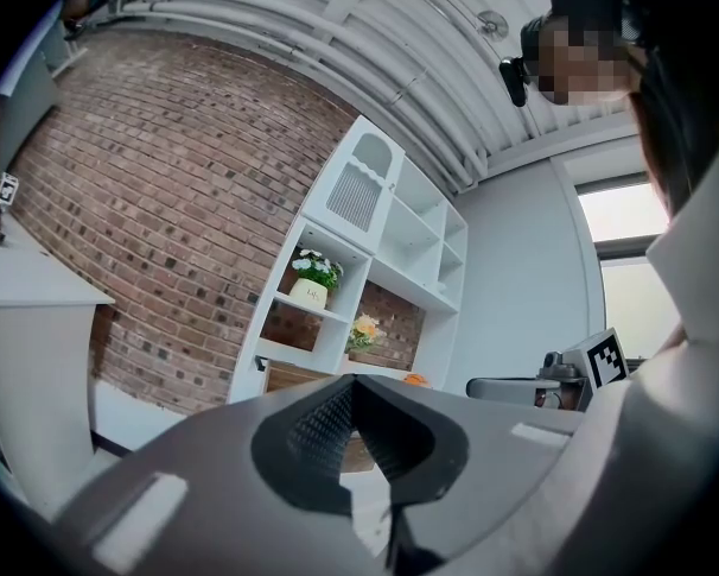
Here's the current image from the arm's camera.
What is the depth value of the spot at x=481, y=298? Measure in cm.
125.3 cm.

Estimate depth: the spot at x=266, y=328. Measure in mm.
717 mm.

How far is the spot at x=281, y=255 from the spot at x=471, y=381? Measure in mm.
511 mm.

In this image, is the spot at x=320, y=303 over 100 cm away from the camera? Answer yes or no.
No.

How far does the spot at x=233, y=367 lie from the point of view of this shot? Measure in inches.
24.7 in.

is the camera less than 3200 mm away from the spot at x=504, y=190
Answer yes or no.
Yes.

